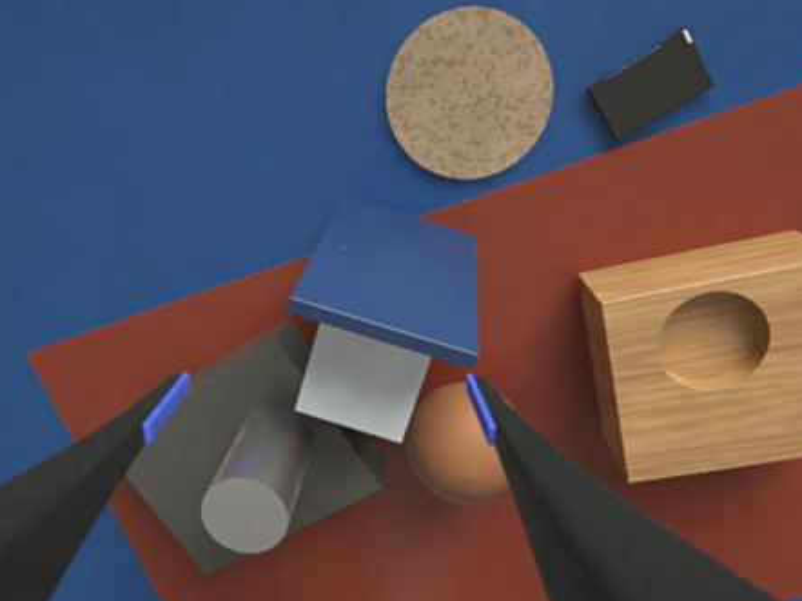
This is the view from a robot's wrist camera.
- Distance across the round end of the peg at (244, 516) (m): 0.042
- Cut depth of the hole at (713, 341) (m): 0.012
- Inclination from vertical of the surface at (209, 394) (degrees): 89
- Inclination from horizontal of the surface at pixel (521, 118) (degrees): 0
